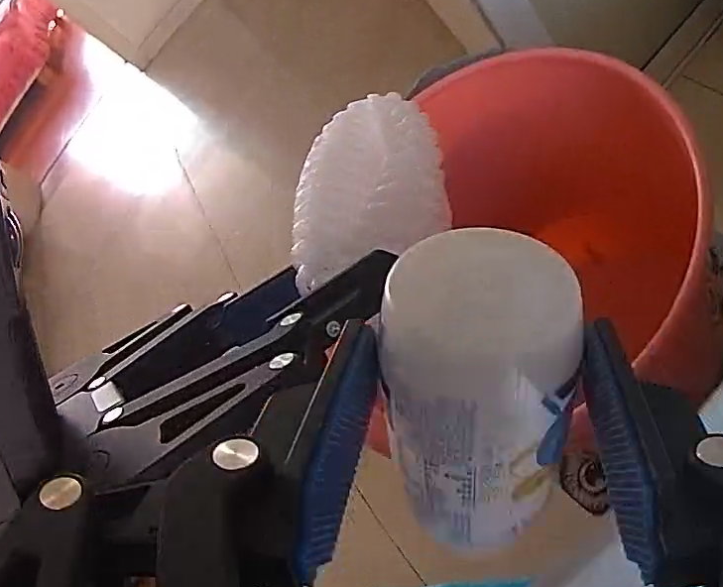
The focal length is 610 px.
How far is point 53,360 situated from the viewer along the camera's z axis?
1.80m

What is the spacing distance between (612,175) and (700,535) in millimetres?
337

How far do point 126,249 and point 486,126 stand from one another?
156.7 centimetres

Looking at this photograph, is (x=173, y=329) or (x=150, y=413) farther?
(x=173, y=329)

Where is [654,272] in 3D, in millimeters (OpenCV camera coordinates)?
(214, -11, 415)

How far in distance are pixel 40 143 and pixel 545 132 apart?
3.30 meters

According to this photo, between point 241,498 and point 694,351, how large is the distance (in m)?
0.24

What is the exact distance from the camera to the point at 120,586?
7.6 centimetres

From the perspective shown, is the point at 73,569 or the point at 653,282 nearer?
the point at 73,569

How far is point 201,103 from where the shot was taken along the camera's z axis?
1.78 metres

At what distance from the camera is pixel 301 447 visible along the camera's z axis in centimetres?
8.8

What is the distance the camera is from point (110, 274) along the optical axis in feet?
5.68

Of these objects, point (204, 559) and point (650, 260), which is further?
point (650, 260)

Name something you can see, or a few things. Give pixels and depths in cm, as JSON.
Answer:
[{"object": "white bottle", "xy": [477, 371], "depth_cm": 10.3}]

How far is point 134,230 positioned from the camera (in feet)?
5.67

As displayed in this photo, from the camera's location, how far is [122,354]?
22.8 centimetres

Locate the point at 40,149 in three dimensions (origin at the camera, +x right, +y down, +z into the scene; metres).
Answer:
(-1.766, -0.673, 2.911)

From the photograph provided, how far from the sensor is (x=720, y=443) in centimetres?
7.4
